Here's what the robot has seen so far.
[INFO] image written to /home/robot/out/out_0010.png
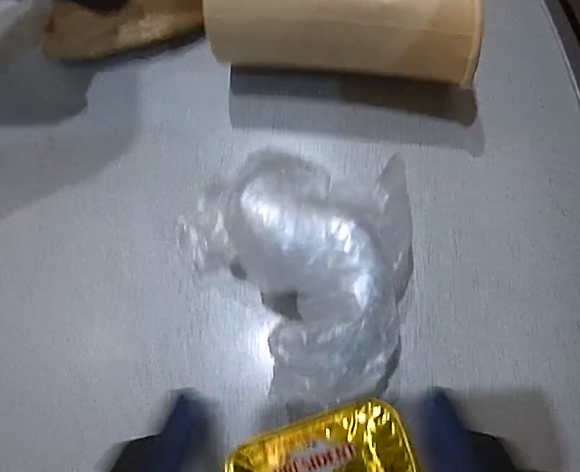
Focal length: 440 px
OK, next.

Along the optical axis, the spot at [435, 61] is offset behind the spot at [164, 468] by 3.3 cm.
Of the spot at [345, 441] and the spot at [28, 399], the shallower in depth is the spot at [345, 441].
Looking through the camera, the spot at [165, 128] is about 14.3 cm away.
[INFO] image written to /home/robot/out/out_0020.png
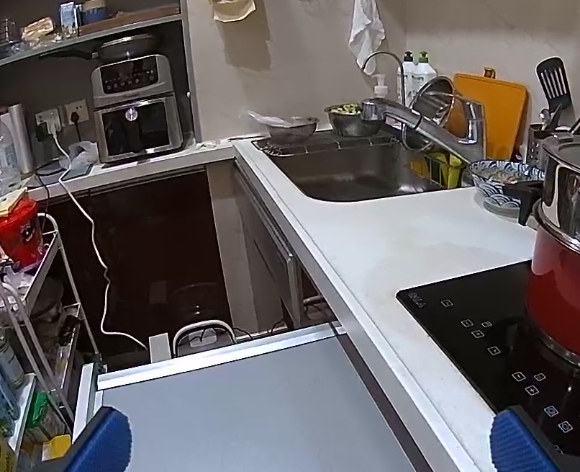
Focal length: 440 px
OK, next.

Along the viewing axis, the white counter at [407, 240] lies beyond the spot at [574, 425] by 34.2 cm.
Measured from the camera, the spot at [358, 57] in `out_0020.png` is 136.1 cm away.
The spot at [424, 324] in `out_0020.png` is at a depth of 43.6 cm.
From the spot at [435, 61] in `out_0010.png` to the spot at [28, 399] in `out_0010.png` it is 15.7 cm.
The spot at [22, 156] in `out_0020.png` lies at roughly 129.4 cm from the camera.
